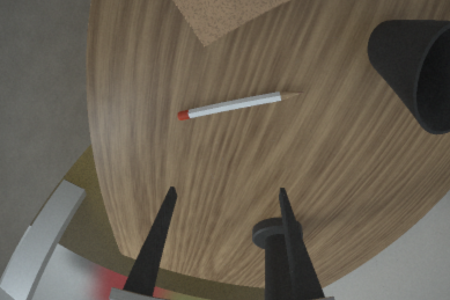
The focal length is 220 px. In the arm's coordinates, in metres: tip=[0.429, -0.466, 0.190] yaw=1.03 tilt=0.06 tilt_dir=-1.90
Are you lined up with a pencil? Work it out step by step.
Pencil: at (236, 104)
Going straight down, the gripper lands at: (240, 104)
Offset right in the image ~ -0.004 m
Offset up in the image ~ 0.000 m
Image right, in the arm's axes = (cos(yaw), sin(yaw)) = (cos(1.03), sin(1.03)) = (0.515, 0.857)
Image up, in the arm's axes = (-sin(yaw), cos(yaw)) = (-0.857, 0.515)
Move = offset right * image right + offset up * image up = -0.004 * (0.515, 0.857) + 0.000 * (-0.857, 0.515) = (-0.002, -0.003) m
Goal = tip + move = (0.429, -0.466) + (-0.002, -0.003) = (0.427, -0.469) m
Length of the move = sqrt((-0.002)**2 + (-0.003)**2) = 0.004 m
Lined up (within 0.02 m)? 0.004 < 0.02, so yes
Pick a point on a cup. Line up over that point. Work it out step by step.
Cup: at (441, 72)
Going straight down, the gripper lands at: (240, 104)
Offset right in the image ~ 0.193 m
Offset up in the image ~ 0.067 m
Image right, in the arm's axes = (cos(yaw), sin(yaw)) = (cos(1.03), sin(1.03)) = (0.515, 0.857)
Image up, in the arm's axes = (-sin(yaw), cos(yaw)) = (-0.857, 0.515)
Move = offset right * image right + offset up * image up = 0.193 * (0.515, 0.857) + 0.067 * (-0.857, 0.515) = (0.042, 0.200) m
Goal = tip + move = (0.429, -0.466) + (0.042, 0.200) = (0.471, -0.266) m
Length of the move = sqrt(0.042**2 + 0.200**2) = 0.204 m
Lined up already (within 0.02 m)? 0.204 >= 0.02, so no
